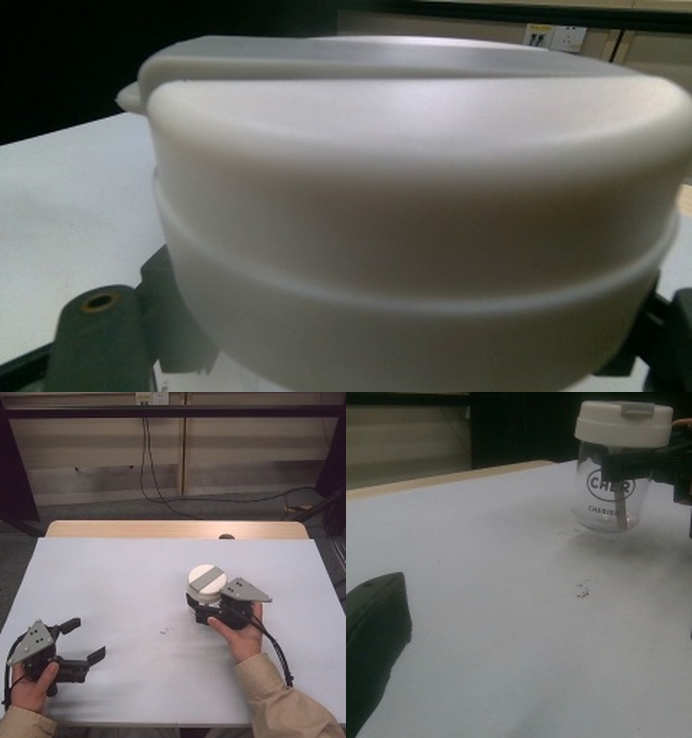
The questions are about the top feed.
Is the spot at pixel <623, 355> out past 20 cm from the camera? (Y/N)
N
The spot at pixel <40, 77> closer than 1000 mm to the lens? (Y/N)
Y
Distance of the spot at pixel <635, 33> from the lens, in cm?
Approx. 107 cm
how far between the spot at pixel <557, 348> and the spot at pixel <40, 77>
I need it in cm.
Approx. 91 cm
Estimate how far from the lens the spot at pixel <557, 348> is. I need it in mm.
Approx. 63 mm
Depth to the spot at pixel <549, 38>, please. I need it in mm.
Approx. 1175 mm
